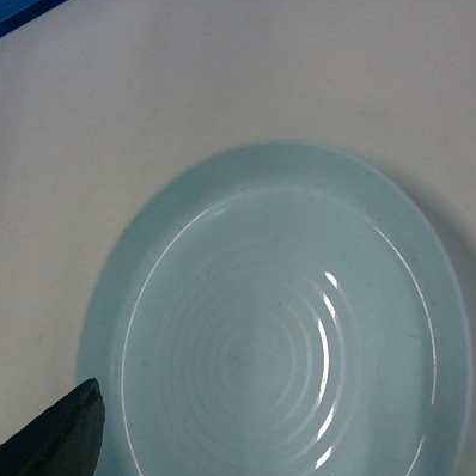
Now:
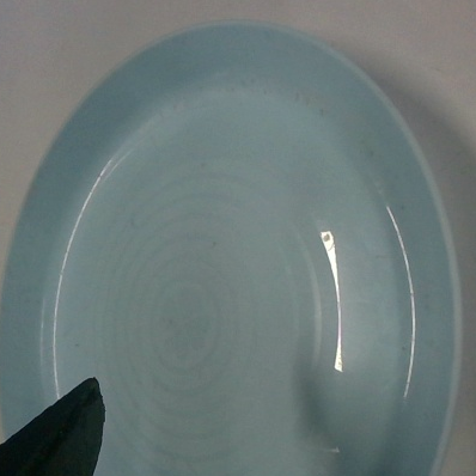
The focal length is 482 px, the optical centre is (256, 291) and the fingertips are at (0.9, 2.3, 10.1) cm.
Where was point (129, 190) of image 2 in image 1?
[208, 246]
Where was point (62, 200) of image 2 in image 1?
[148, 245]
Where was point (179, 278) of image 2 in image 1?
[247, 324]
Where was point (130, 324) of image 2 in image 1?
[198, 354]
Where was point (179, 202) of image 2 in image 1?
[253, 264]
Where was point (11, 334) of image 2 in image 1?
[88, 348]
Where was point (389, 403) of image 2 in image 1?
[407, 445]
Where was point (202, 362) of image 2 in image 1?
[259, 394]
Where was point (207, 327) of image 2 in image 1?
[267, 366]
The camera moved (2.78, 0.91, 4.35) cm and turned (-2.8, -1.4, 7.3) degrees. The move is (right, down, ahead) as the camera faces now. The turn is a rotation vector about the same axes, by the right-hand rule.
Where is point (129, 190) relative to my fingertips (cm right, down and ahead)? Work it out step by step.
Same point in image 1: (208, 246)
Lens distortion: small
Corrected for the turn = (208, 246) rotated by (2.8, 1.4, -7.3) degrees = (213, 228)
Shift in x = 213 - 129 = 84 px
Pixels from centre = 213 - 256 = -43 px
Depth = (focal length * move right - pixels from centre * move ahead) / shift = (482 * 2.78 - (-43) * 4.35) / 84 = (1339.96 - (-187.05)) / 84 = 1527.01 / 84 = 18.2 cm
Right of the camera = (x - centre x) * depth / focal length = (129 - 256) * 18.2 / 482 = -4.8 cm
Down from the camera = (y - centre y) * depth / focal length = (190 - 291) * 18.2 / 482 = -3.8 cm
From the fingertips = (right, down, depth) - fingertips = (-4.8, -3.8, 18.2) - (0.9, 2.3, 10.1) = (-5.7, -6.1, 8.1) cm
Between the fingers? no
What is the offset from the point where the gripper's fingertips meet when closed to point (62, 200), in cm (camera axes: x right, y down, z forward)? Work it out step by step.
Same point in image 1: (148, 245)
Lens distortion: small
Corrected for the turn = (148, 245) rotated by (2.8, 1.4, -7.3) degrees = (153, 235)
Shift in x = 153 - 62 = 91 px
Pixels from centre = 153 - 256 = -103 px
Depth = (focal length * move right - pixels from centre * move ahead) / shift = (482 * 2.78 - (-103) * 4.35) / 91 = (1339.96 - (-448.05)) / 91 = 1788.01 / 91 = 19.6 cm
Right of the camera = (x - centre x) * depth / focal length = (62 - 256) * 19.6 / 482 = -7.9 cm
Down from the camera = (y - centre y) * depth / focal length = (200 - 291) * 19.6 / 482 = -3.7 cm
From the fingertips = (right, down, depth) - fingertips = (-7.9, -3.7, 19.6) - (0.9, 2.3, 10.1) = (-8.8, -6.0, 9.5) cm
Between the fingers? no
